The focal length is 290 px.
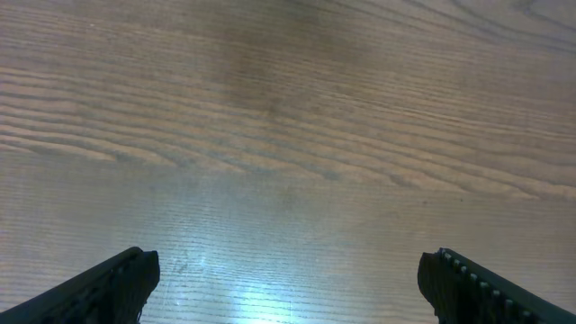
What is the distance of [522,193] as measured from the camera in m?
0.372

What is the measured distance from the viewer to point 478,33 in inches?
14.26

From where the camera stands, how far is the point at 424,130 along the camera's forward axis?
0.351 meters

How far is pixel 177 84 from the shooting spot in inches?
12.12

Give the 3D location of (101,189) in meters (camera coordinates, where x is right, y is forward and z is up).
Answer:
(-0.193, 0.297, -0.028)

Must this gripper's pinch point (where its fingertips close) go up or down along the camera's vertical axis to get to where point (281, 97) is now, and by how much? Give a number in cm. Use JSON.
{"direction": "up", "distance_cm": 10.6}

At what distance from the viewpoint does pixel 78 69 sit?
0.293 metres

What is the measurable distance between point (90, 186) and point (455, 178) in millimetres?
412

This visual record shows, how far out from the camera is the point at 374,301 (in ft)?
1.122

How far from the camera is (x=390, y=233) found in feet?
1.130

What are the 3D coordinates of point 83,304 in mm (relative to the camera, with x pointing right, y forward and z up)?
(-47, 65, -32)

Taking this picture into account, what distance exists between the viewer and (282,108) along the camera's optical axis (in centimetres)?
32.5

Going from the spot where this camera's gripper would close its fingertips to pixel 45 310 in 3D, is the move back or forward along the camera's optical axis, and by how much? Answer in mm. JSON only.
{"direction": "back", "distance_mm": 39}

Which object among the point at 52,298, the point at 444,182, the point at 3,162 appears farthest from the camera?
the point at 444,182

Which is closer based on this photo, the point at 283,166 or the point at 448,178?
the point at 283,166

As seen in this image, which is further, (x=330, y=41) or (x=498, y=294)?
(x=330, y=41)

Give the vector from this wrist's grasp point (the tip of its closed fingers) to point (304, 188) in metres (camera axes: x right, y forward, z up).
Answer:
(0.017, 0.233, 0.005)

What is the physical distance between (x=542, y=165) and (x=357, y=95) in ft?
0.870

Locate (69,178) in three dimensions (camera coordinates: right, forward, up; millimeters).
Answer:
(-223, 292, -16)

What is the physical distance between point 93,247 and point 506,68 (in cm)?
52.4

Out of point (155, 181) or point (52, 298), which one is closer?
point (52, 298)

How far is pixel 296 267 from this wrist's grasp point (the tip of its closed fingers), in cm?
24.7

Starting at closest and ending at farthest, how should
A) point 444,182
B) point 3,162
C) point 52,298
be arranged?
1. point 52,298
2. point 3,162
3. point 444,182

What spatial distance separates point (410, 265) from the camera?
13.72 inches

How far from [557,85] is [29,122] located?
0.620 m

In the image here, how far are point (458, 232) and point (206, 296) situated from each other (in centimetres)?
30.6

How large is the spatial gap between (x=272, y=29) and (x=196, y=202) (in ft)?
0.679
